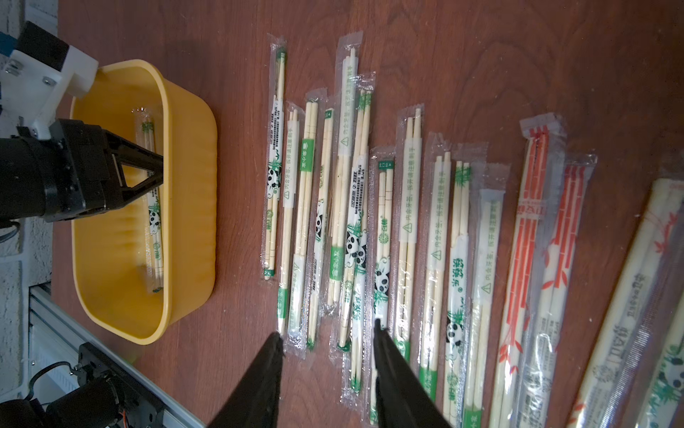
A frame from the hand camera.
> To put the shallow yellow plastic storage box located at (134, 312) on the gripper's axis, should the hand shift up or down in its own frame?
Down.
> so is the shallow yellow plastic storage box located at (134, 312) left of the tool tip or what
yep
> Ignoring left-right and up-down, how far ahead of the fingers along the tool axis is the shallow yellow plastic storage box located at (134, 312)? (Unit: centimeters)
Approx. 12.6 cm.
